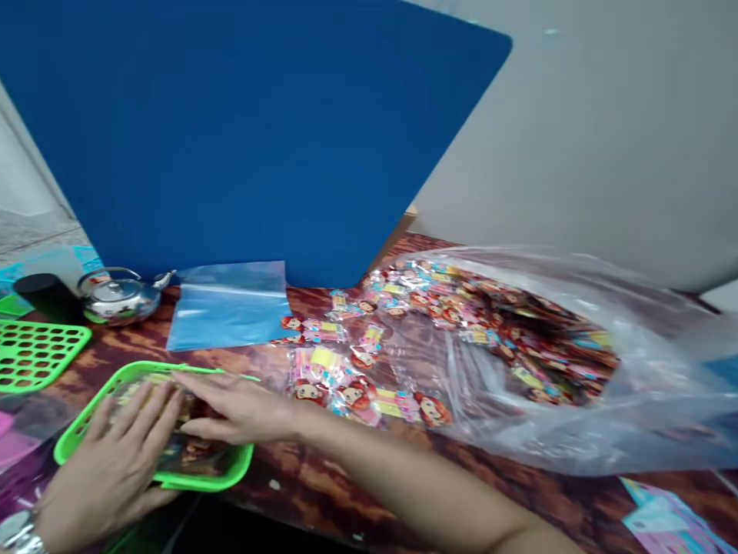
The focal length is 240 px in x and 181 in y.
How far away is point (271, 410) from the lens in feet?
0.748

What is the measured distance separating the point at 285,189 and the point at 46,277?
1.840 ft

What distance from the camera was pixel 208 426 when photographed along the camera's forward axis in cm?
21.2

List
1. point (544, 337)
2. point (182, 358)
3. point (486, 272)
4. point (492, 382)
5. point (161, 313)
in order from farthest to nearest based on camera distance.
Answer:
point (486, 272)
point (544, 337)
point (492, 382)
point (161, 313)
point (182, 358)

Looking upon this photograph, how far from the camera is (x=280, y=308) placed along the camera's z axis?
0.547 metres

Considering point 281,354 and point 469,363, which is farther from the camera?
point 469,363

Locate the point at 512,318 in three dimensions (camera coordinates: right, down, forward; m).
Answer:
(0.349, 0.143, 0.782)

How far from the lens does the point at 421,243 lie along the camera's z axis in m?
1.192

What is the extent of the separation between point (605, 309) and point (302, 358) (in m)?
0.760

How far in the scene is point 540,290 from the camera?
2.791 ft

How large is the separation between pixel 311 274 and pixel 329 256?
8.4 centimetres

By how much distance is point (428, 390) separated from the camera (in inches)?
20.63

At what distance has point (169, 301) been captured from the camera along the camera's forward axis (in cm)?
44.0

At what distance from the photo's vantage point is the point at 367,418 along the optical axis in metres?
0.420

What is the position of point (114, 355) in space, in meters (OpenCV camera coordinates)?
(-0.440, 0.188, 0.316)

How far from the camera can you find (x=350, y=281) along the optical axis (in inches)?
26.67

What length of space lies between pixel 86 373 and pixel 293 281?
49.3 centimetres

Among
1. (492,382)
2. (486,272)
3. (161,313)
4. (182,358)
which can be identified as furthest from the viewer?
(486,272)

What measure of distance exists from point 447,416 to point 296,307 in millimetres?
381

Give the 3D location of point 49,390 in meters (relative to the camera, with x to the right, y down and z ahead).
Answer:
(-0.475, 0.235, 0.240)

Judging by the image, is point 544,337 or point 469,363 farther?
point 544,337

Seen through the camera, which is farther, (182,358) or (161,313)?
(161,313)

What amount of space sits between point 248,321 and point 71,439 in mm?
325
